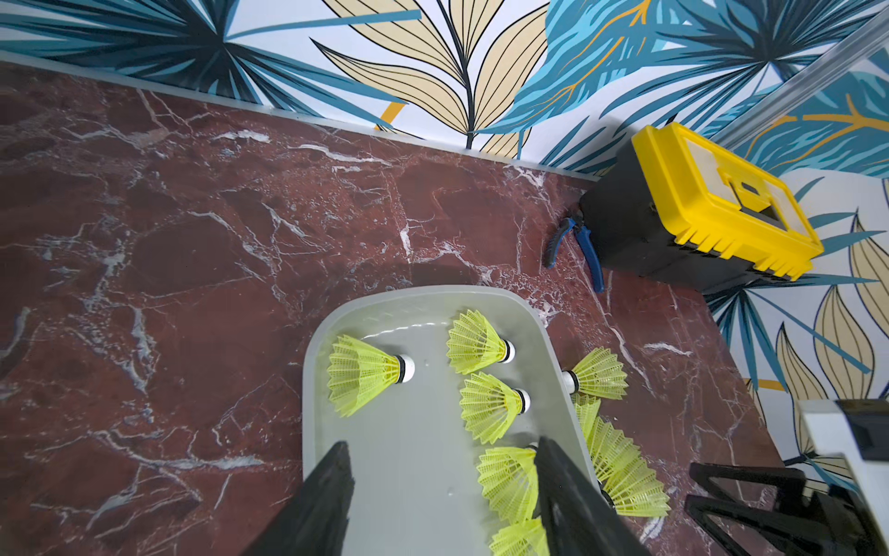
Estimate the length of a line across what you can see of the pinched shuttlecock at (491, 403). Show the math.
True size ≈ 6.3 cm
Opposite edges: (474, 438), (503, 383)
Size in the image = √((503 − 474)² + (438 − 383)²) = 62 px
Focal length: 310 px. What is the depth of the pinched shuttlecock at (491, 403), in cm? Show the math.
Depth = focal length × true size / size in the image = 310 × 6.3 / 62 = 31.5 cm
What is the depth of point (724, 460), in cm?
48.6
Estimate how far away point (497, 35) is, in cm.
40.1
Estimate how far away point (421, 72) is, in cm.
42.1
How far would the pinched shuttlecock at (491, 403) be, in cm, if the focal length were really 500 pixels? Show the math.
Depth = focal length × true size / size in the image = 500 × 6.3 / 62 = 50.8 cm
